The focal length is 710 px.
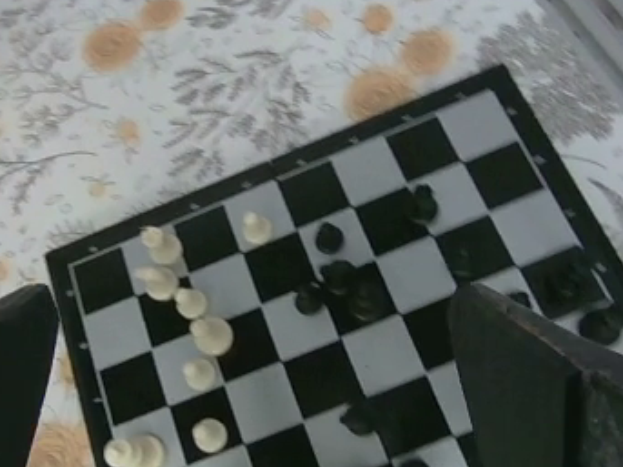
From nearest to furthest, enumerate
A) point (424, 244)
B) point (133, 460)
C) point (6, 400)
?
point (6, 400) → point (133, 460) → point (424, 244)

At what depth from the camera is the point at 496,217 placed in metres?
0.375

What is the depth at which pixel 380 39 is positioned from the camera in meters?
0.436

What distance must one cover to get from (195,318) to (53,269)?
0.306 ft

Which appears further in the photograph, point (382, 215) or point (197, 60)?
point (197, 60)

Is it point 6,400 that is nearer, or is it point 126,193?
point 6,400

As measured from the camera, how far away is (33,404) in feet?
0.444

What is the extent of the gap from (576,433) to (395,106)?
339 mm

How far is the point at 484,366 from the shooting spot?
0.134 meters

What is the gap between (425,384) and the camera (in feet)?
1.159

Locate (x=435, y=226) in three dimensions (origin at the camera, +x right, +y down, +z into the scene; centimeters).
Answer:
(6.4, -0.4, 37.7)

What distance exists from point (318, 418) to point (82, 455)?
5.24 inches

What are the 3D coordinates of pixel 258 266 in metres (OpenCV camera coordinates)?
(-0.029, 0.017, 0.383)

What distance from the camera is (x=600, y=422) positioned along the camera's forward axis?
9.0 centimetres

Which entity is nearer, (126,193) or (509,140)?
(509,140)

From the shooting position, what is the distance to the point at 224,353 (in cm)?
37.1

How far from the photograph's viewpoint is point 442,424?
0.347 metres

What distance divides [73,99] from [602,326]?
338 mm

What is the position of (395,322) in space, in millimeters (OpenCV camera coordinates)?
(41, 45, 364)

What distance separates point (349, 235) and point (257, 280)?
5.5 cm

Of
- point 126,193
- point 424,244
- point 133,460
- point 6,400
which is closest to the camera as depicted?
point 6,400

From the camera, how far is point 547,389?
0.106 m
